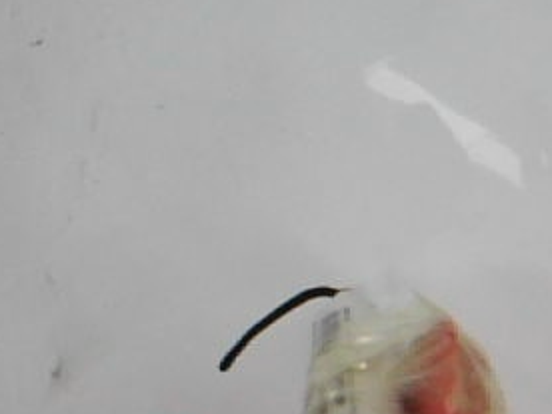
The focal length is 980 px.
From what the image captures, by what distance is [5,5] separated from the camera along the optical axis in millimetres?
297

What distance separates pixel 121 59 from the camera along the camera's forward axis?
10.40 inches

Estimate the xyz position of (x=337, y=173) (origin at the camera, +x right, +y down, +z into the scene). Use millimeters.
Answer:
(14, -8, 218)

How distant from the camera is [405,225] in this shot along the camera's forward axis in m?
0.206

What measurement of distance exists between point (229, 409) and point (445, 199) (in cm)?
7.2

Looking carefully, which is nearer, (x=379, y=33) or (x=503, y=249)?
(x=503, y=249)

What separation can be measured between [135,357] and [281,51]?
8.4cm

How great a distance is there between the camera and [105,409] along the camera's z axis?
25.2cm

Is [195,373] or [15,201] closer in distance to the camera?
[195,373]

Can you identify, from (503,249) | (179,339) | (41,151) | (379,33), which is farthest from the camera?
(41,151)

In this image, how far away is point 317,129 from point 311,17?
0.087ft

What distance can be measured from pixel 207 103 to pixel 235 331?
0.186ft

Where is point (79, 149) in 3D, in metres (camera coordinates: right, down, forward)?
(-0.052, -0.015, 0.269)

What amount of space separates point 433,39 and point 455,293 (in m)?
0.054

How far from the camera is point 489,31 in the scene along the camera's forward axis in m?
0.201

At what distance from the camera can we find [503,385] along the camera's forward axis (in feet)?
0.616

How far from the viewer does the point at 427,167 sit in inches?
8.04

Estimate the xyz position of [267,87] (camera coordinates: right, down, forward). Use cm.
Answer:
(-0.2, -2.8, 23.3)

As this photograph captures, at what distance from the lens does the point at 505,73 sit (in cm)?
19.7

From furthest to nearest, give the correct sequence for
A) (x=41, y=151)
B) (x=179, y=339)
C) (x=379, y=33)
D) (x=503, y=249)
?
(x=41, y=151)
(x=179, y=339)
(x=379, y=33)
(x=503, y=249)

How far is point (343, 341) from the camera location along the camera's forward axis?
20.7 centimetres

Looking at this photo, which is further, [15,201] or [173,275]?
[15,201]

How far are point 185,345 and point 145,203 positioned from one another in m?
0.038
